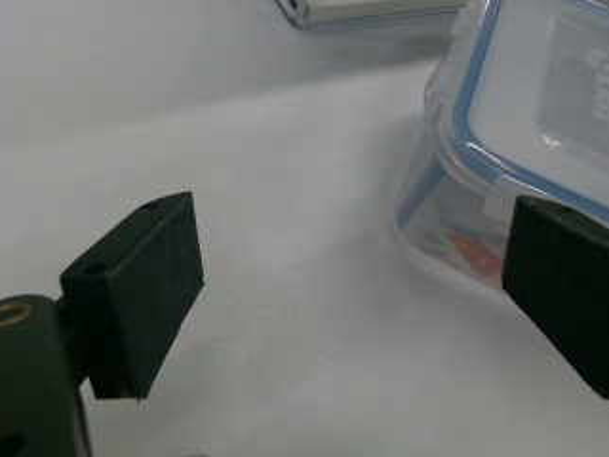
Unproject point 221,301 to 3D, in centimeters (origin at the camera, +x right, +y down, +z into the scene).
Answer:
(-2.9, 2.6, 14.8)

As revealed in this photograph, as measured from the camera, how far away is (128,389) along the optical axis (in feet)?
0.250

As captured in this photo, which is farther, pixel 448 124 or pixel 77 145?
pixel 77 145

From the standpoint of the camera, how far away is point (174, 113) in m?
0.186

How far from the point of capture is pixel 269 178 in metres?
0.179

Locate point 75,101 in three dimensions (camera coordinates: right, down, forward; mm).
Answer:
(-96, -53, 177)

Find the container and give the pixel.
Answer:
(577, 124)

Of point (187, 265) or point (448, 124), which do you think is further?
point (448, 124)

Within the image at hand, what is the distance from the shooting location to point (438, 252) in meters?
0.167

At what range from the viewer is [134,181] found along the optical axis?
0.164 meters

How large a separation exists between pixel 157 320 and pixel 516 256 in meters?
0.081

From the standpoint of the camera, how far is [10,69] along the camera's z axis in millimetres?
179

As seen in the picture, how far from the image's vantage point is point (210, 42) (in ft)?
0.698

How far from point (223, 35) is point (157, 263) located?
17.3cm

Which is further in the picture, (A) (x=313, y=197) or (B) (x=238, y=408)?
(A) (x=313, y=197)

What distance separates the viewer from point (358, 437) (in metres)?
0.134

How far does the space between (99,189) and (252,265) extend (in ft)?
0.212

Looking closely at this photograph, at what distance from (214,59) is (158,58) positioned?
26 mm
